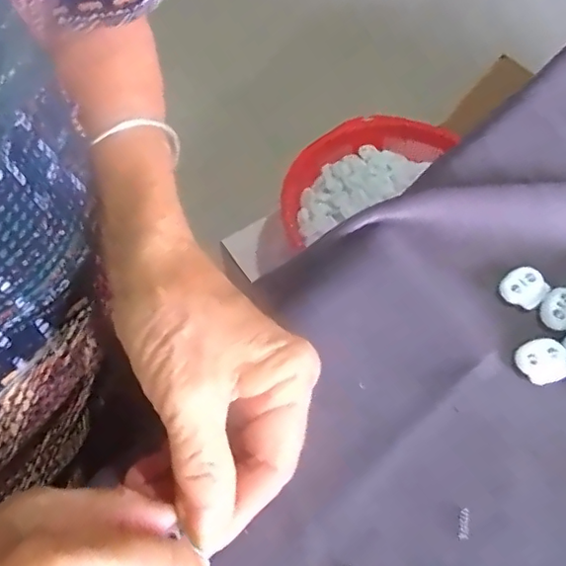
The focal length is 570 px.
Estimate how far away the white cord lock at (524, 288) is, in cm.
27.7
